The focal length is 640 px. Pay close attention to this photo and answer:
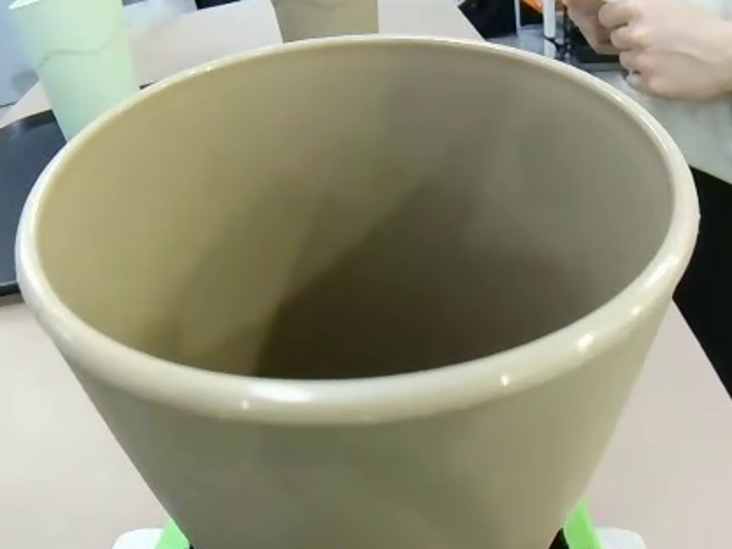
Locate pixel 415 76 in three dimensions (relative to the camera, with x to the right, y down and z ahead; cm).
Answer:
(0.9, -3.5, 10.8)

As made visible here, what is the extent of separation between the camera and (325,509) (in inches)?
2.40

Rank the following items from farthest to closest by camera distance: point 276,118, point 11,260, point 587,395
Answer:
point 11,260 → point 276,118 → point 587,395

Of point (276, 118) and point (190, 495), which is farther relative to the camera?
point (276, 118)

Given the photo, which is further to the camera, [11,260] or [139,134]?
[11,260]

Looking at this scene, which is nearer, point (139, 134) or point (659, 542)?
point (139, 134)

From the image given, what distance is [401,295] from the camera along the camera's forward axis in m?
0.13

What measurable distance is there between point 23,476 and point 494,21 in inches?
138.45

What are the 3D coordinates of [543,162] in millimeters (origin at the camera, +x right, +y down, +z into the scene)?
(30, -19, 102)

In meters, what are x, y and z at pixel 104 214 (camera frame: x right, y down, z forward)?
(-0.040, -0.009, 0.091)

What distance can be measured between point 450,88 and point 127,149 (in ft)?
0.18

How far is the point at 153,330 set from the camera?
0.349 feet

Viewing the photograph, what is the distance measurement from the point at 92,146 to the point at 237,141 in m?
0.03

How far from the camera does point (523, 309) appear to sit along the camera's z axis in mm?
119

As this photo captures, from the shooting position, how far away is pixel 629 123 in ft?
0.27

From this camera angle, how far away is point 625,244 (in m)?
0.09

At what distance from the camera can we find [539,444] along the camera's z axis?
60 millimetres

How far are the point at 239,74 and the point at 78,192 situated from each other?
0.04m

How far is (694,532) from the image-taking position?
19.0 cm

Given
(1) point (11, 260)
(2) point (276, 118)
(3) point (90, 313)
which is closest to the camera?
(3) point (90, 313)

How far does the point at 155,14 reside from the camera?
3929 mm

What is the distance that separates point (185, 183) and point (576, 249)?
6.8 centimetres

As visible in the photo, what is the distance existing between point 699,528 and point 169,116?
21.2cm
